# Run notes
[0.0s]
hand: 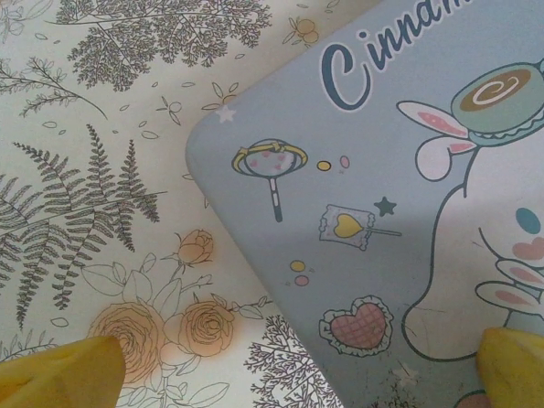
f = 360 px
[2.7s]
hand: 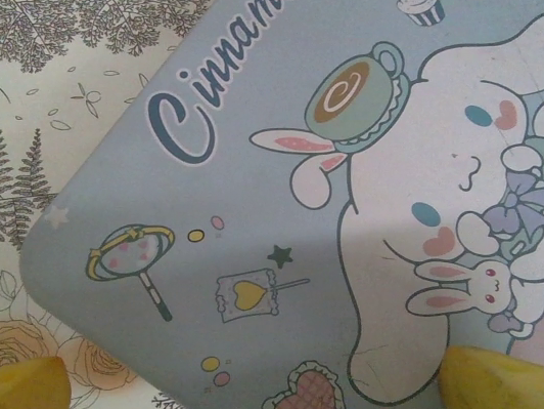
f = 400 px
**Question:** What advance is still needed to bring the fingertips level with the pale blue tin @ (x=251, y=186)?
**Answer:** Approx. 2.8 cm

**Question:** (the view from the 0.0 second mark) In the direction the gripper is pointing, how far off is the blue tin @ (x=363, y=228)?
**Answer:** Approx. 2.1 cm

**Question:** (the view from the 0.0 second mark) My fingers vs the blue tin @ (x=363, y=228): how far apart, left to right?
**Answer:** Right 1.8 cm

